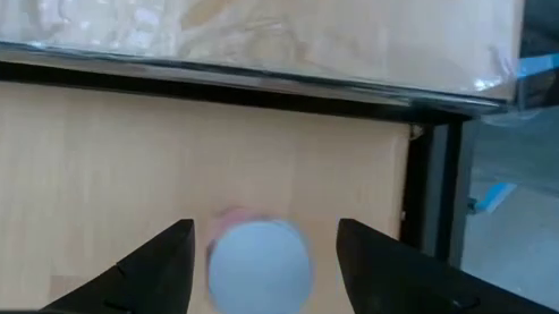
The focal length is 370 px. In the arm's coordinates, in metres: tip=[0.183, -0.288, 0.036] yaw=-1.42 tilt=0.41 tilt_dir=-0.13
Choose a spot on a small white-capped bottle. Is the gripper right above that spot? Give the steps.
Small white-capped bottle: at (257, 273)
Going straight down, the gripper lands at: (263, 239)
Gap right in the picture ≈ -0.005 m
Gap up in the picture ≈ -0.005 m
Picture right, in the arm's axes = (cos(yaw), sin(yaw)) = (cos(-1.42), sin(-1.42)) = (0.150, -0.989)
Picture up, in the arm's axes = (-sin(yaw), cos(yaw)) = (0.989, 0.150)
Move = gap right × picture right + gap up × picture up = -0.005 × (0.150, -0.989) + (-0.005) × (0.989, 0.150) = (-0.006, 0.004) m
Target = tip + move = (0.183, -0.288) + (-0.006, 0.004) = (0.177, -0.284) m
Distance to move = √((-0.006)² + 0.004²) = 0.007 m
Lined up (within 0.02 m)? 0.007 < 0.02, so yes
